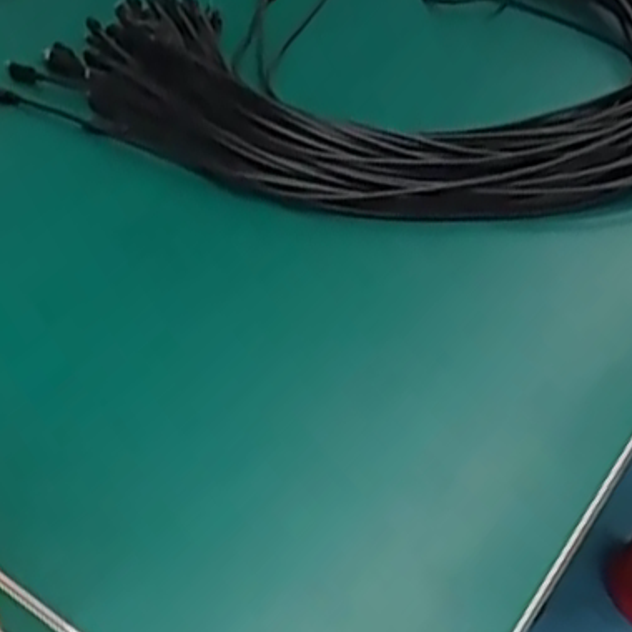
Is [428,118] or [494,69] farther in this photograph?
[428,118]

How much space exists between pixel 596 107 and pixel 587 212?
0.375ft

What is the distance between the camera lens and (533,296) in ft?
2.063

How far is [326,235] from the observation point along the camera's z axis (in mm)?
614

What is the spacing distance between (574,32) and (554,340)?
318 mm

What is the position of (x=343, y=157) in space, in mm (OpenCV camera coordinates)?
(17, -101, 616)

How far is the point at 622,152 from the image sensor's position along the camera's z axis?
2.073 feet

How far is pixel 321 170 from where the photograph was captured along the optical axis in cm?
61.5

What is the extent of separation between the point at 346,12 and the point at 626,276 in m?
0.456

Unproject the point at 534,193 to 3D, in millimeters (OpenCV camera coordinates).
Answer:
(135, -76, 598)

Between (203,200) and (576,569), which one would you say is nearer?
(203,200)

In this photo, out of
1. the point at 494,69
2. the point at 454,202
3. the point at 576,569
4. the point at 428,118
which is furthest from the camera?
the point at 576,569

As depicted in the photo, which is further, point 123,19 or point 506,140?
point 123,19

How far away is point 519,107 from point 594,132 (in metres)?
0.208

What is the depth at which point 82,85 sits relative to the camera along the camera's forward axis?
0.703 m

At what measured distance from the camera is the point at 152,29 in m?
0.724

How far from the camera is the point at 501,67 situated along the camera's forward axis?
83.7 centimetres

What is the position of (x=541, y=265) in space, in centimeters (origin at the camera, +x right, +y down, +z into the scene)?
(14.5, -3.3, 62.2)

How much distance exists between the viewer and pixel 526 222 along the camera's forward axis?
610 mm

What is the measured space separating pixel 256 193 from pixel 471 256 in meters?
0.144

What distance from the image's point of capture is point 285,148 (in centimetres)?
62.2

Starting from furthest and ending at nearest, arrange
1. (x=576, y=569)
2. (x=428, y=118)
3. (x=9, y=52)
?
1. (x=576, y=569)
2. (x=428, y=118)
3. (x=9, y=52)

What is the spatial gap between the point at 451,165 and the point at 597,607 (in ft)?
2.697
